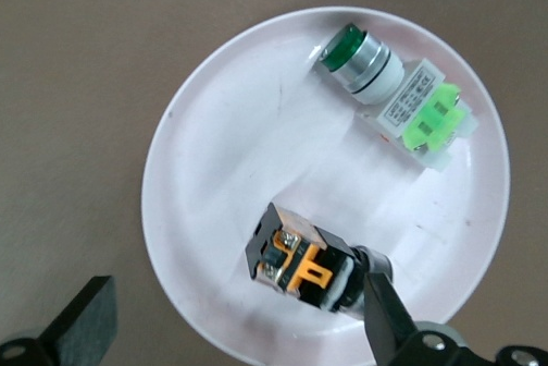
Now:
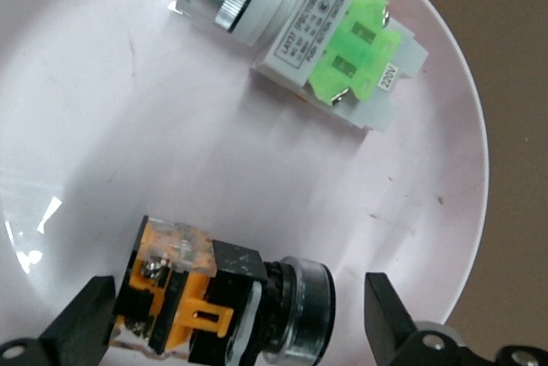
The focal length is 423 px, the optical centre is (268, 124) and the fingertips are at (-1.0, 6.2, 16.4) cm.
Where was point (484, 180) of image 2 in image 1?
[502, 214]
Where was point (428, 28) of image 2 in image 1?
[481, 107]
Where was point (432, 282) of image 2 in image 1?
[453, 279]
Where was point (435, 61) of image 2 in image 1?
[482, 128]
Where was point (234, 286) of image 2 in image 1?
[335, 257]
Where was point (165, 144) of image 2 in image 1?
[290, 157]
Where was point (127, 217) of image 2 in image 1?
[256, 202]
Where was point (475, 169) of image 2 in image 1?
[497, 205]
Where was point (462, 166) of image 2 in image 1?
[488, 201]
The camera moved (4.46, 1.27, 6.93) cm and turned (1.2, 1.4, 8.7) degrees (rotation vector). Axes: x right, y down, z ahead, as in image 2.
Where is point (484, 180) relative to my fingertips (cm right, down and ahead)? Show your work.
In image 1: (502, 214)
Lens distortion: small, but there's too little parallax to triangulate reliably
Estimated depth ≈ 15.1 cm
Right of the camera = (x - centre x) × depth / focal length = (484 - 268) × 15.1 / 423 = 7.7 cm
Down from the camera = (y - centre y) × depth / focal length = (180 - 124) × 15.1 / 423 = 2.0 cm
Offset = (right, down, depth) - fingertips = (7.7, 2.0, 15.1) - (-1.0, 6.2, 16.4) = (8.7, -4.2, -1.3) cm
Between the fingers? no
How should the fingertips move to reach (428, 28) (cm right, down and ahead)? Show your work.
In image 1: (481, 107)
Lens distortion: small
With the camera's turn undone = (481, 107) rotated by (-1.2, -1.4, -8.7) degrees = (464, 85)
Parallax in y = 85 - 28 = 57 px
Pixels from centre = 85 - 124 = -39 px
Depth = (focal length × move down - pixels from centre × move ahead) / parallax = (423 × 1.27 - (-39) × 6.93) / 57 = (537.21 - (-270.27)) / 57 = 807.48 / 57 = 14.2 cm
Right of the camera = (x - centre x) × depth / focal length = (428 - 268) × 14.2 / 423 = 5.4 cm
Down from the camera = (y - centre y) × depth / focal length = (28 - 124) × 14.2 / 423 = -3.2 cm
Offset = (right, down, depth) - fingertips = (5.4, -3.2, 14.2) - (-1.0, 6.2, 16.4) = (6.4, -9.4, -2.2) cm
Between the fingers? no
